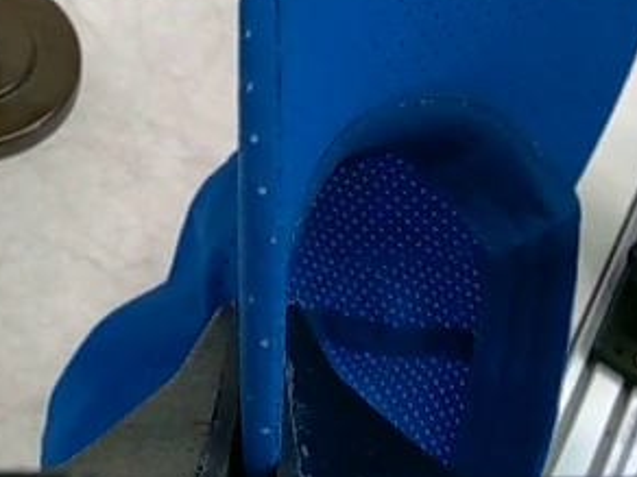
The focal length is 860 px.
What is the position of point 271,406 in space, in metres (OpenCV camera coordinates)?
(-0.005, 0.019, 0.095)

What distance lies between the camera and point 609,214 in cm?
68.1

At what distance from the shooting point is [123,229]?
1.848 ft

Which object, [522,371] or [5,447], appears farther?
[5,447]

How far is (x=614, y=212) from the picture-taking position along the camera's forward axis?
682mm

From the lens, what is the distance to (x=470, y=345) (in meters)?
0.221

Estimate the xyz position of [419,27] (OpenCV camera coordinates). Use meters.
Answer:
(0.020, -0.042, 0.171)

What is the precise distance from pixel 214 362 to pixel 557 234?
0.135 metres

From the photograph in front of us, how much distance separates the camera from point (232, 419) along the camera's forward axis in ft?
0.310

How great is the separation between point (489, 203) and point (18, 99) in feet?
1.410

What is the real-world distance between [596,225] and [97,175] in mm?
379

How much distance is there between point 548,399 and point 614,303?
17.18 inches

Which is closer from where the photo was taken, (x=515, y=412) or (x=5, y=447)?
(x=515, y=412)

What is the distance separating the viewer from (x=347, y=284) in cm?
21.4

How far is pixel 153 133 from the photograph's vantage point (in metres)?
0.603

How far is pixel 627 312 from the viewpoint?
0.628 meters

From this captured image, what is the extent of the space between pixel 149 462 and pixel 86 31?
59.7 centimetres

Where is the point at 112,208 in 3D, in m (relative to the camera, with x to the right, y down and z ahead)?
(-0.139, -0.021, 0.568)

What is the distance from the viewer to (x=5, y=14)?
58.6cm

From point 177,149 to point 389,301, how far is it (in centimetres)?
41.0
